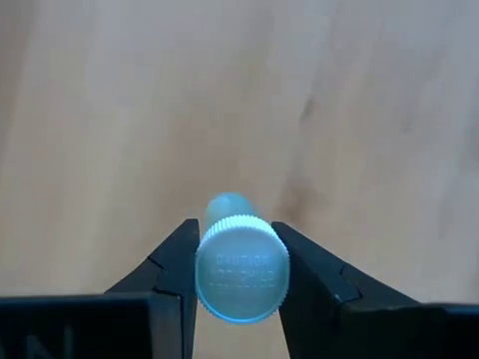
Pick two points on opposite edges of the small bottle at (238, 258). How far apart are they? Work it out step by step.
True size ≈ 2.3 cm
Endpoints: (196, 258), (288, 258)
Apparent size = 288 − 196 = 92 px
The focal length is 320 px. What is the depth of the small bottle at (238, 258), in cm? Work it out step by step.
Depth = focal length × true size / apparent size = 320 × 2.3 / 92 = 8.0 cm
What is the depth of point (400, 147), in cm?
27.9
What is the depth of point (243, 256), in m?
0.08
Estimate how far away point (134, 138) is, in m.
0.27
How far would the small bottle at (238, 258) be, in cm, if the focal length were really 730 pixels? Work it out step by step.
Depth = focal length × true size / apparent size = 730 × 2.3 / 92 = 18.2 cm
